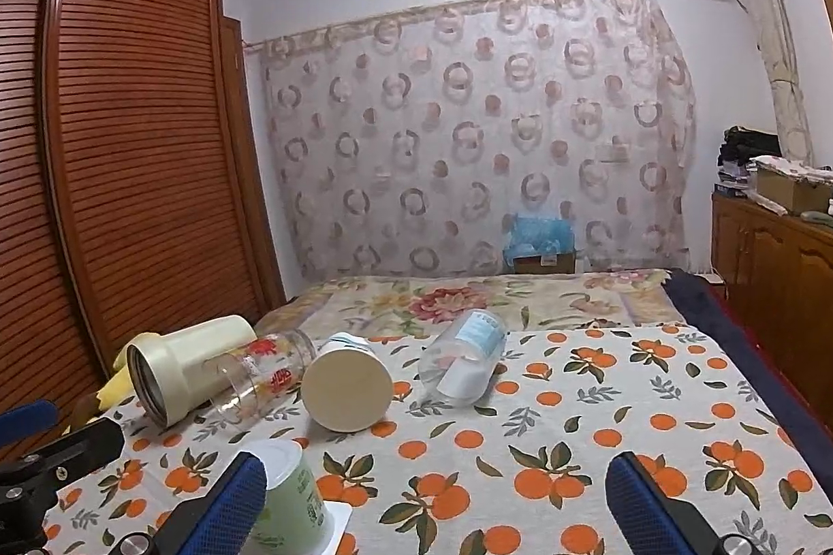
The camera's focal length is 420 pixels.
Can I get the width of the white paper cup at 349,384?
Options: 6.9 centimeters | 4.4 centimeters
6.9 centimeters
Tell me the distance from the camera to the pale green lime-printed cup at 292,528.
Options: 20.2 centimeters | 33.7 centimeters
20.2 centimeters
Could you figure out which of the white paper cup at 349,384 and the floral blanket at 364,307 is farther away?
Options: the floral blanket | the white paper cup
the floral blanket
